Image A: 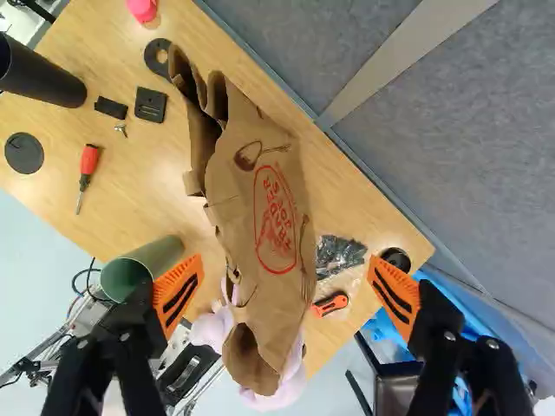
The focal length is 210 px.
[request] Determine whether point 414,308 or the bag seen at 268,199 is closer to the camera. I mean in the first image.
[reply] point 414,308
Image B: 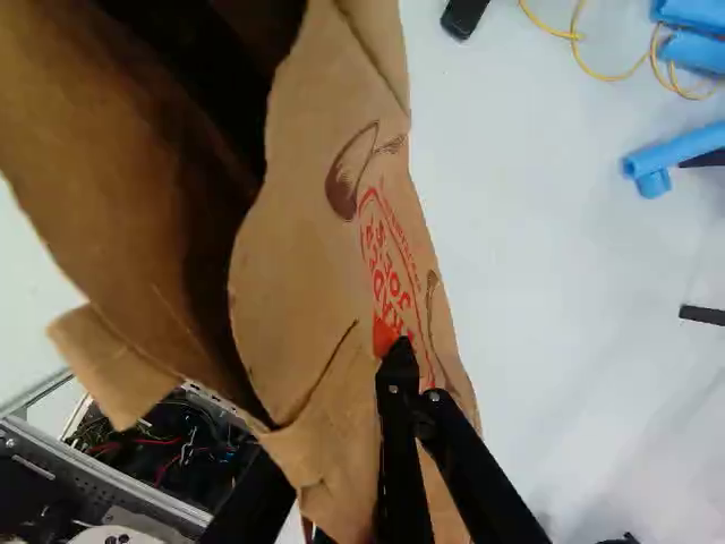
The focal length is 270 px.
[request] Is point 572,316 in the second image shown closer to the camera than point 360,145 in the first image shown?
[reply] no
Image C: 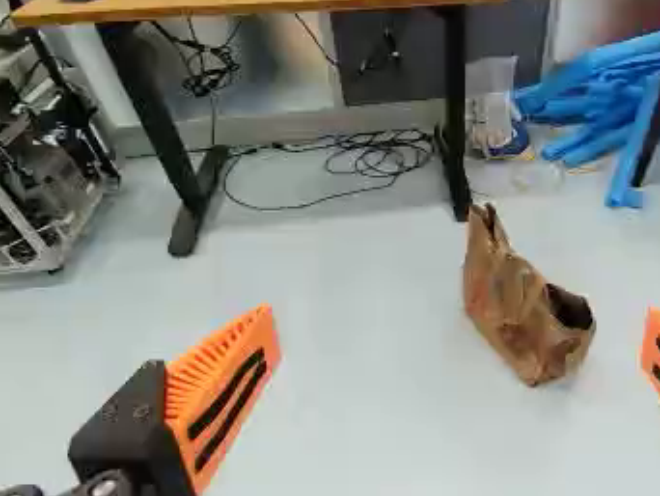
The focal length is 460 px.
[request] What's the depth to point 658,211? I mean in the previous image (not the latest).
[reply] approx. 689 millimetres
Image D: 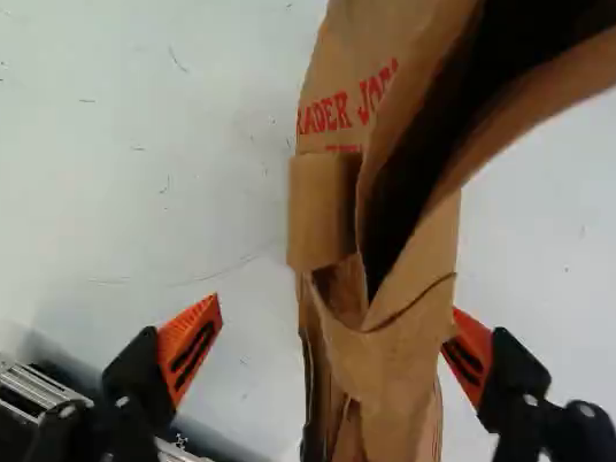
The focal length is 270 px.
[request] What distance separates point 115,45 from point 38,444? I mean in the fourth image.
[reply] approx. 372 millimetres
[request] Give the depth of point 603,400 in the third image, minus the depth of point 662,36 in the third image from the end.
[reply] 382 millimetres
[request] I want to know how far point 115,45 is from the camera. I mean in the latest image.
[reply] approx. 316 millimetres
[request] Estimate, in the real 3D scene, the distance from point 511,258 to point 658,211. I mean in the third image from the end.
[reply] approx. 419 millimetres
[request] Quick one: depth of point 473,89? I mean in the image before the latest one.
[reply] approx. 1589 millimetres
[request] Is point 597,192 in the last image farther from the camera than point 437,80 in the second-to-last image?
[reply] no
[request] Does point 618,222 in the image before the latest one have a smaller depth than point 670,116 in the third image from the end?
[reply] no
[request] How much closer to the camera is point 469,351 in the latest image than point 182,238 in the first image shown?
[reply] 396 millimetres
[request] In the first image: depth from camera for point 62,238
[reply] approx. 1147 millimetres
